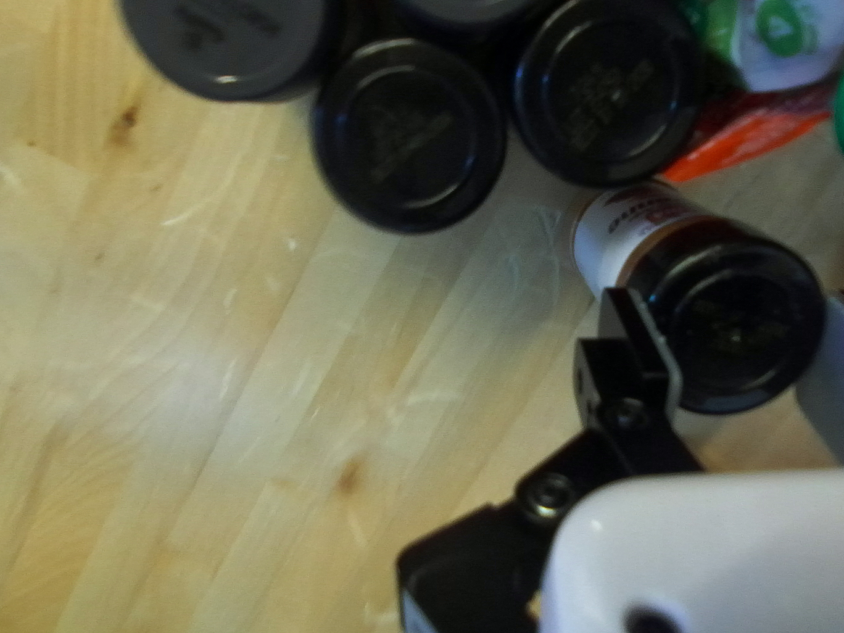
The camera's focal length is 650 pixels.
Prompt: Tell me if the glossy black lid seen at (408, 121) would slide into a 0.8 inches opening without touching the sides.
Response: No

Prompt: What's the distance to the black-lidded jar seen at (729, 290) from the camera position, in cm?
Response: 14.8 centimetres

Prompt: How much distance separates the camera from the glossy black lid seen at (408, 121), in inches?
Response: 5.6 inches

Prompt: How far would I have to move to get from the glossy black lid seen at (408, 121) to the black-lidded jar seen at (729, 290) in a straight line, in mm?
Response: 82 millimetres

